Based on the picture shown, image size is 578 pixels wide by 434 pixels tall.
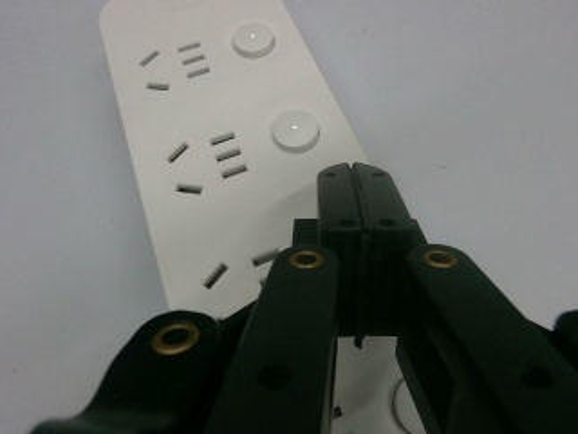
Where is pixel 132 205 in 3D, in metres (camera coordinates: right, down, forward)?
(-0.059, -0.004, 0.153)

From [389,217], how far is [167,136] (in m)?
0.078

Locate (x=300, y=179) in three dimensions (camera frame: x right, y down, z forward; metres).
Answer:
(0.004, -0.011, 0.115)

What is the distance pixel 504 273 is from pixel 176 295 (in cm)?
10.7

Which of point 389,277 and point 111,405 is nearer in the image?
point 111,405

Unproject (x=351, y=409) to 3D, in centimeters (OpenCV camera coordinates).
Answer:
(1.4, 4.3, 8.6)

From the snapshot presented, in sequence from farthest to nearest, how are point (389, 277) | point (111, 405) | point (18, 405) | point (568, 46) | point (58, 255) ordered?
point (568, 46)
point (58, 255)
point (18, 405)
point (389, 277)
point (111, 405)

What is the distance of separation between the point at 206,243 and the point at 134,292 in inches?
1.82

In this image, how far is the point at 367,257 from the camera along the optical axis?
80 millimetres

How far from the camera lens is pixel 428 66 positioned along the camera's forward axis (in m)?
0.170

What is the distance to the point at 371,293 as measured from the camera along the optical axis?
0.268 ft

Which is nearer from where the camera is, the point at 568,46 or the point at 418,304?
the point at 418,304

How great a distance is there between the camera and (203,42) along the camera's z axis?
141mm

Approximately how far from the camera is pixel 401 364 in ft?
0.261

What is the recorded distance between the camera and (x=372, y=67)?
172mm

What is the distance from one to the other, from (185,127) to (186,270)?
4.7 centimetres

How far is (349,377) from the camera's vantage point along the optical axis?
0.082 meters

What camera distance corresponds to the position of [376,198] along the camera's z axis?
89 millimetres

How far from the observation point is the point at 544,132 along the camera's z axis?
15.1 cm

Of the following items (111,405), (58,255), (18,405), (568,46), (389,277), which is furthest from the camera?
(568,46)

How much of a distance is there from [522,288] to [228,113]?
0.376 feet

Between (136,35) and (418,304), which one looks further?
(136,35)

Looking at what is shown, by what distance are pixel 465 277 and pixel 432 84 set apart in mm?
123
